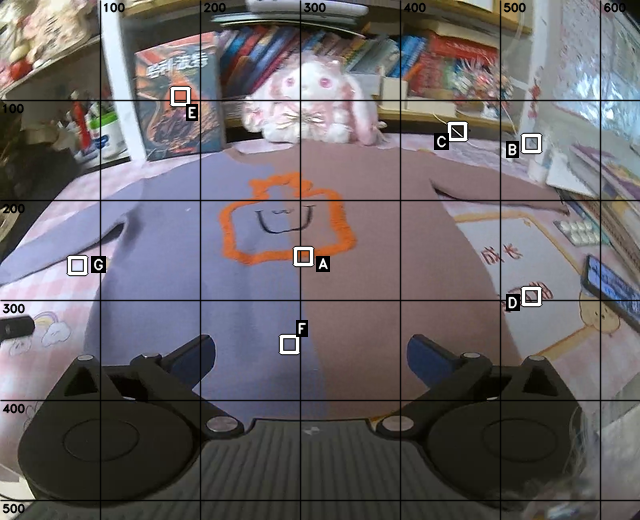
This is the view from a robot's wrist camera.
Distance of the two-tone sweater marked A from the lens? About 275 mm.
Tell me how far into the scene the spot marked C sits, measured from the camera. About 574 mm.
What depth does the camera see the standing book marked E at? About 431 mm.
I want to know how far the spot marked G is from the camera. About 284 mm.
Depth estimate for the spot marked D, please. About 237 mm.
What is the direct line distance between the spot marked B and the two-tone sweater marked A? About 721 mm.
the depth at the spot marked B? About 567 mm.
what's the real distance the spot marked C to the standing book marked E About 589 mm.
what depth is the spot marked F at About 208 mm.
